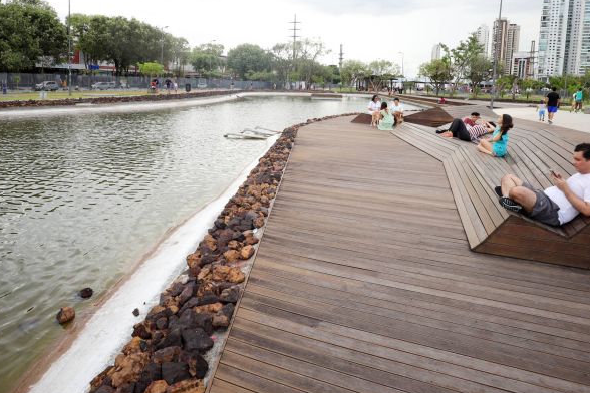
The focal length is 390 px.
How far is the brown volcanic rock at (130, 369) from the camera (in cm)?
317.8
